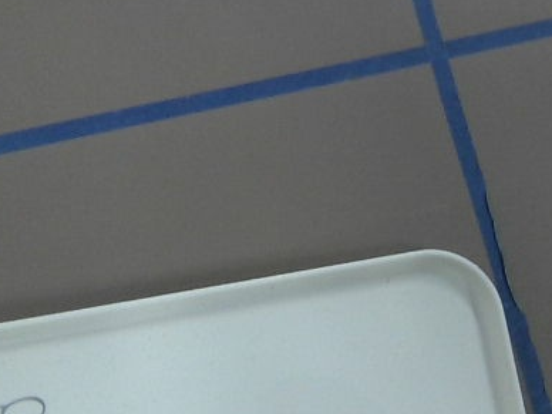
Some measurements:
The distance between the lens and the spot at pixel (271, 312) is 0.32 m.
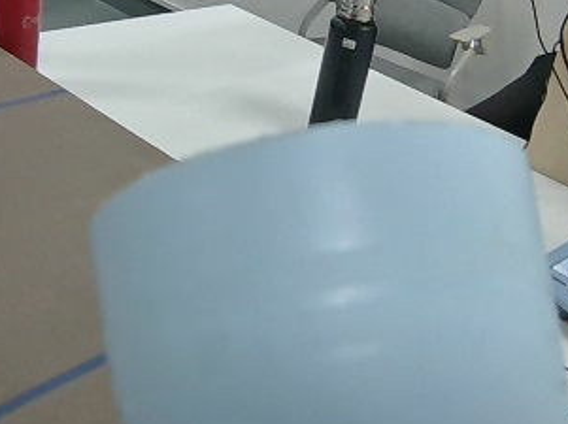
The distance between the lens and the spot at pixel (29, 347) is 0.66 m.
